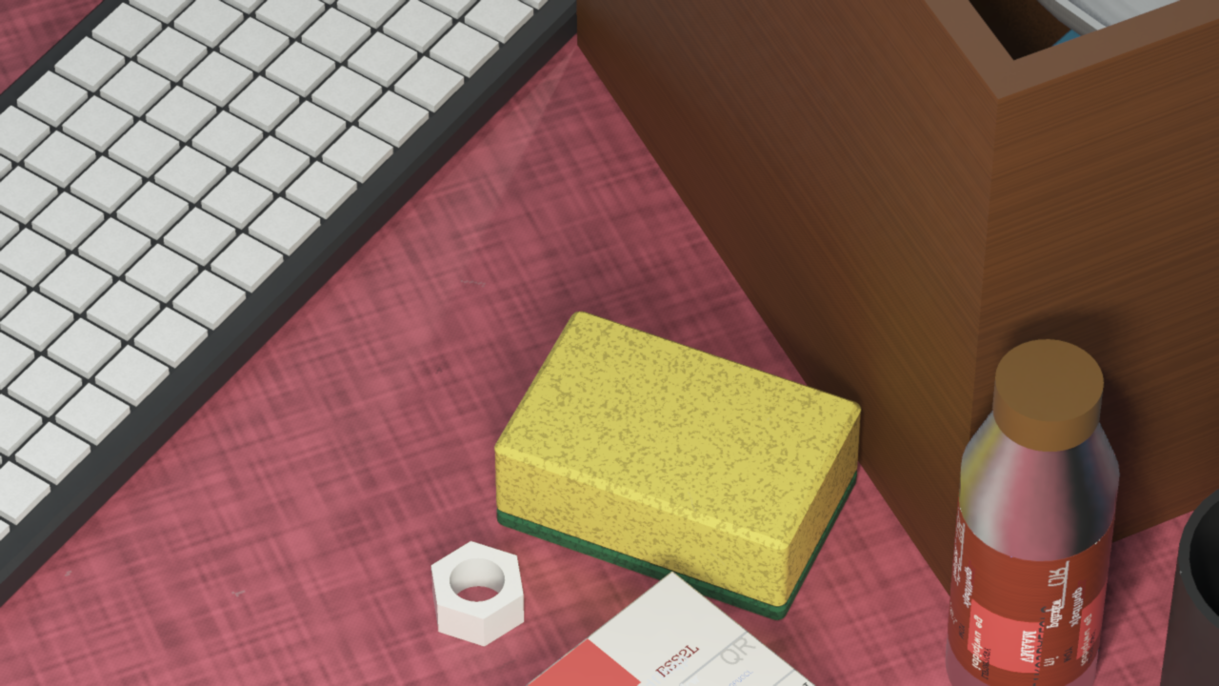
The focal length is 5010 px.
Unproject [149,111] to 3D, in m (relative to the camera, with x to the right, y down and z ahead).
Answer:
(-0.148, -0.074, 1.611)

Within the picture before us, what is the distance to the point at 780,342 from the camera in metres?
1.568

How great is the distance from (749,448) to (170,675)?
0.184m

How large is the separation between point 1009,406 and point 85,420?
1.005 feet

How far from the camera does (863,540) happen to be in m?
1.518

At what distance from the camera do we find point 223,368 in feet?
5.087

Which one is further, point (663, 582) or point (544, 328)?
point (544, 328)

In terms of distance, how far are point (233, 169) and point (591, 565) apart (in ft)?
0.620

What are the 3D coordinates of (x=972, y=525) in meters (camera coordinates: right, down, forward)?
(0.103, 0.052, 1.420)

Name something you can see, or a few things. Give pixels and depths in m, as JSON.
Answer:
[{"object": "nut", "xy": [473, 573], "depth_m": 1.502}]

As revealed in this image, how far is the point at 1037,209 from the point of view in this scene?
4.523 ft

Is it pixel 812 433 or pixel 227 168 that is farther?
pixel 227 168

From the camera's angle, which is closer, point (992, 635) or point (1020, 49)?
point (992, 635)

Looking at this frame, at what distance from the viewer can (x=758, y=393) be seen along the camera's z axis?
1.508 meters

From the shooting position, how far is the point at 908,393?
147.7 centimetres

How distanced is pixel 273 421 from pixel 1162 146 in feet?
1.032

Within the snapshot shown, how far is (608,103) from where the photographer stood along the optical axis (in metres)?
1.637

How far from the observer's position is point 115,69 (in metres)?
1.626
